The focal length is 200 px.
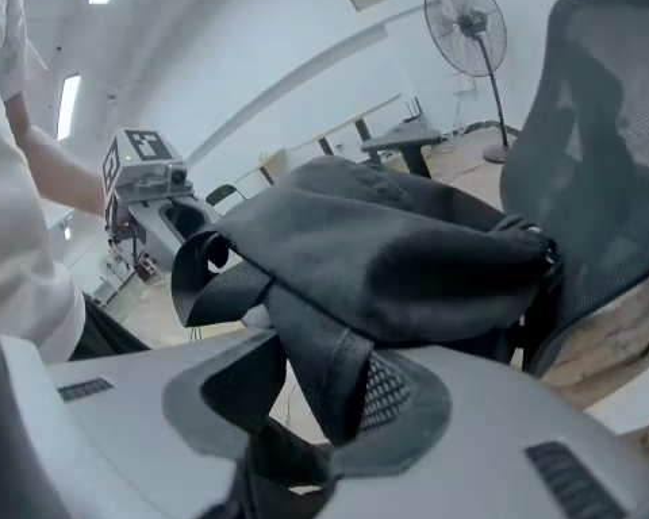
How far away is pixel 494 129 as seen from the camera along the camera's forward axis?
5.040ft

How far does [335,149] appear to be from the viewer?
2.346 metres

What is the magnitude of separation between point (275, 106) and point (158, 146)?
2.646 metres

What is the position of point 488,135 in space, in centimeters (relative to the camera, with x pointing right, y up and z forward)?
(169.9, 117.9, 151.7)

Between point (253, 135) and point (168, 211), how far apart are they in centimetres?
291.1

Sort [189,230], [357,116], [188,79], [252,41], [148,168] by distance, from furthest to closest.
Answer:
[188,79] → [252,41] → [357,116] → [189,230] → [148,168]

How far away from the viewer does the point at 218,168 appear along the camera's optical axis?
2910 millimetres

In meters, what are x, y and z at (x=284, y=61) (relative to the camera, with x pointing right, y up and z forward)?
(-0.436, 2.216, 1.629)

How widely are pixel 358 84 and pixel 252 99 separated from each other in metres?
1.355

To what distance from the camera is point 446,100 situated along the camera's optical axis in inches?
63.32

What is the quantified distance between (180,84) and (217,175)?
5.150 ft

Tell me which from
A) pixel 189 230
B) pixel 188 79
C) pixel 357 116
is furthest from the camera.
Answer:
pixel 188 79

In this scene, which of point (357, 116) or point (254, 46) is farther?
point (254, 46)

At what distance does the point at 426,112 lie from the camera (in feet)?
5.819

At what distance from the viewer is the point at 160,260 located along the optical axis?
0.508 feet

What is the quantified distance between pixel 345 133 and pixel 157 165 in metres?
2.488

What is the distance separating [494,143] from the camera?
4.549ft

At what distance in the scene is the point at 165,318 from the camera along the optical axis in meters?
2.191

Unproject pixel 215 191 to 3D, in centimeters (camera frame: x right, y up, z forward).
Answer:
(-138.4, 83.7, 228.1)

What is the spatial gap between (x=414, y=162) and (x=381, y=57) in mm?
2055

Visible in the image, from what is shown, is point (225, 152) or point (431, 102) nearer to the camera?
point (431, 102)

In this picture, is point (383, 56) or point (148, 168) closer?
point (148, 168)

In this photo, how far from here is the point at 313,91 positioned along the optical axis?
188.3 cm
